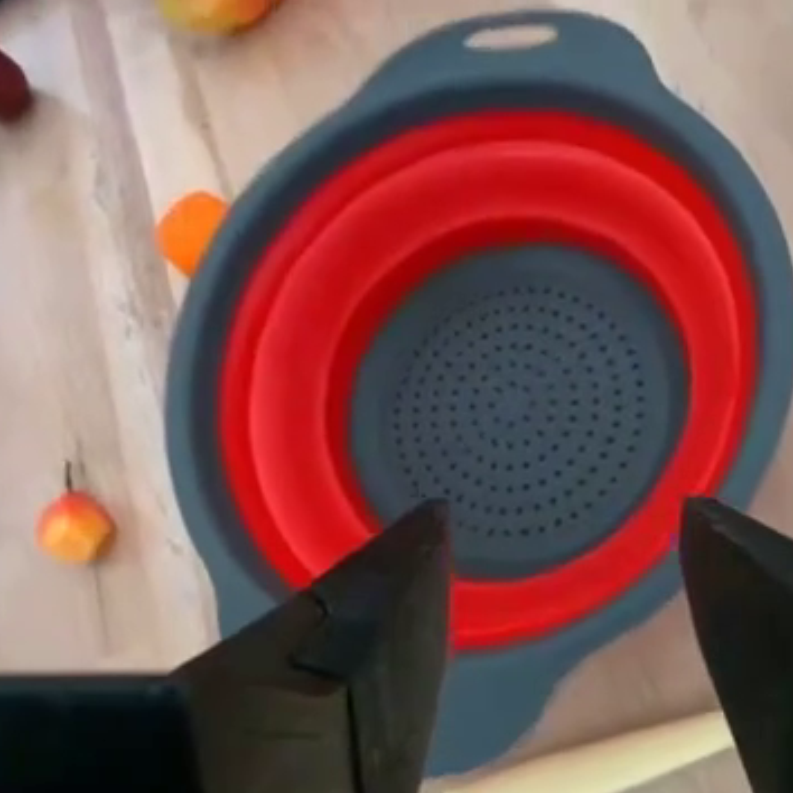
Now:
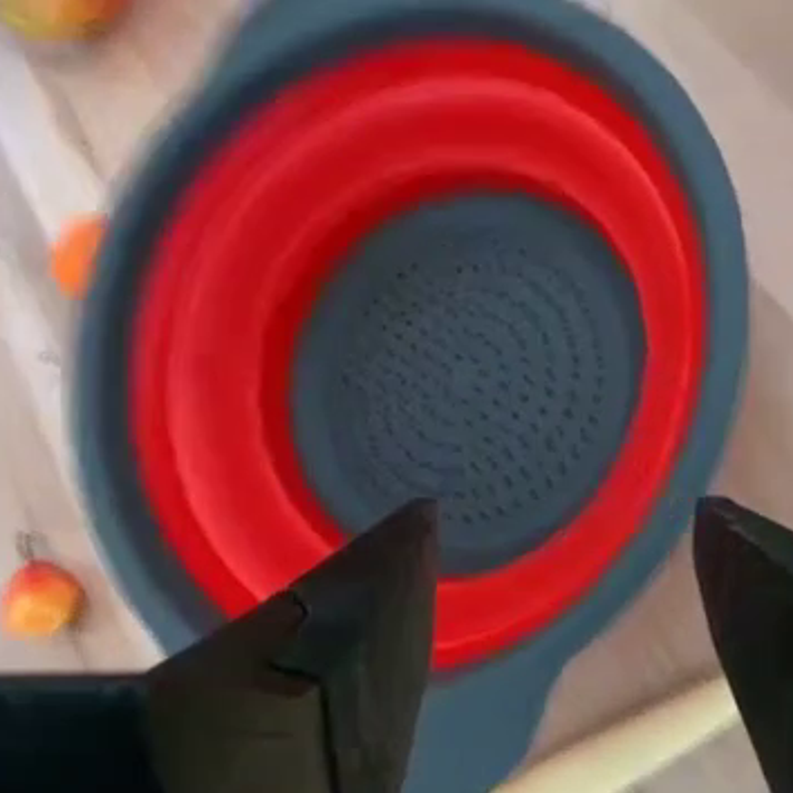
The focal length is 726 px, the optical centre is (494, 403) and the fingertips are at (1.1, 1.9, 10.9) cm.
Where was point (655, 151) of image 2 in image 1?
[729, 238]
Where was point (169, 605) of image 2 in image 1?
[233, 562]
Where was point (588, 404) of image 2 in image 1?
[623, 449]
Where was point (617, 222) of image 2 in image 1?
[680, 293]
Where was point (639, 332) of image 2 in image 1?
[683, 391]
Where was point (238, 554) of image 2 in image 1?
[292, 527]
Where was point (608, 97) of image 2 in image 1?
[695, 187]
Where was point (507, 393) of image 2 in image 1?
[551, 425]
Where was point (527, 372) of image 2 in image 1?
[573, 410]
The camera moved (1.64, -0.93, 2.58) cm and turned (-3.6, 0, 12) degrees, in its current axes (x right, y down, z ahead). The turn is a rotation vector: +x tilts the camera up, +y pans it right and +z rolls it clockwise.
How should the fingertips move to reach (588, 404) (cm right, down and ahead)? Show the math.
Same point in image 1: (623, 449)
Lens distortion: small
Corrected for the turn = (623, 449) rotated by (3.6, 0, -12) degrees = (625, 376)
Disparity in x = 625 - 588 = 37 px
Pixels from centre = 625 - 494 = 131 px
Depth = (focal length * move right - pixels from centre * move ahead) / disparity = (726 * 1.64 - 131 * 2.58) / 37 = (1190.64 - 337.98) / 37 = 852.66 / 37 = 23.0 cm
Right of the camera = (x - centre x) * depth / focal length = (588 - 494) * 23.0 / 726 = 3.0 cm
Down from the camera = (y - centre y) * depth / focal length = (404 - 403) * 23.0 / 726 = 0.0 cm
Offset = (right, down, depth) - fingertips = (3.0, 0.0, 23.0) - (1.1, 1.9, 10.9) = (1.9, -1.9, 12.1) cm
Would the fingertips close on that exact spot? no
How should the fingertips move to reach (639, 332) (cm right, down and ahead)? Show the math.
Same point in image 1: (683, 391)
Lens distortion: small
Corrected for the turn = (683, 391) rotated by (3.6, 0, -12) degrees = (672, 306)
Disparity in x = 672 - 639 = 33 px
Pixels from centre = 672 - 494 = 178 px
Depth = (focal length * move right - pixels from centre * move ahead) / disparity = (726 * 1.64 - 178 * 2.58) / 33 = (1190.64 - 459.24) / 33 = 731.4 / 33 = 22.2 cm
Right of the camera = (x - centre x) * depth / focal length = (639 - 494) * 22.2 / 726 = 4.4 cm
Down from the camera = (y - centre y) * depth / focal length = (332 - 403) * 22.2 / 726 = -2.2 cm
Offset = (right, down, depth) - fingertips = (4.4, -2.2, 22.2) - (1.1, 1.9, 10.9) = (3.3, -4.1, 11.3) cm
Would the fingertips close on that exact spot? no
